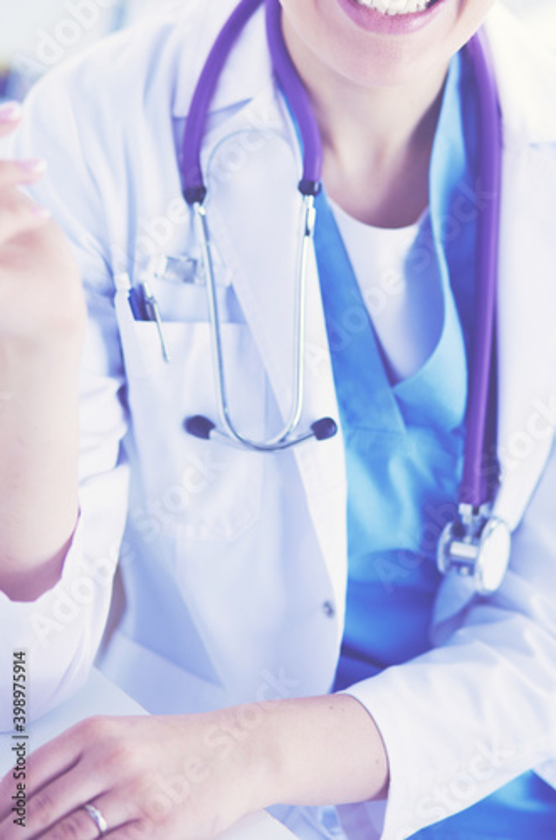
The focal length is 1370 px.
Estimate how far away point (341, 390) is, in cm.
73.9
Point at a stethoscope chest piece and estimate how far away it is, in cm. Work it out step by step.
Pixel: (476, 548)
Edge pixels: (461, 506), (491, 593)
Apparent size = √((491 − 461)² + (593 − 506)²) = 92 px
Real size ≈ 4.9 cm
Distance from the camera = focal length × real size / apparent size = 1370 × 4.9 / 92 = 73.0 cm
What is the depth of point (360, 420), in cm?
73.9
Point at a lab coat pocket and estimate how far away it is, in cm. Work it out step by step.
Pixel: (185, 459)
Edge pixels: (178, 323), (210, 540)
Apparent size = √((210 − 178)² + (540 − 323)²) = 219 px
Real size ≈ 11.6 cm
Distance from the camera = focal length × real size / apparent size = 1370 × 11.6 / 219 = 72.6 cm
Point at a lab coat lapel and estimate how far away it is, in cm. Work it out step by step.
Pixel: (269, 291)
Edge pixels: (239, 110), (340, 603)
Apparent size = √((340 − 239)² + (603 − 110)²) = 503 px
Real size ≈ 26.4 cm
Distance from the camera = focal length × real size / apparent size = 1370 × 26.4 / 503 = 71.9 cm
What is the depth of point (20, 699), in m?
0.623
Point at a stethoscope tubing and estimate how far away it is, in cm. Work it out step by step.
Pixel: (484, 274)
Edge pixels: (477, 506), (484, 36)
Apparent size = √((484 − 477)² + (506 − 36)²) = 470 px
Real size ≈ 25.1 cm
Distance from the camera = focal length × real size / apparent size = 1370 × 25.1 / 470 = 73.2 cm
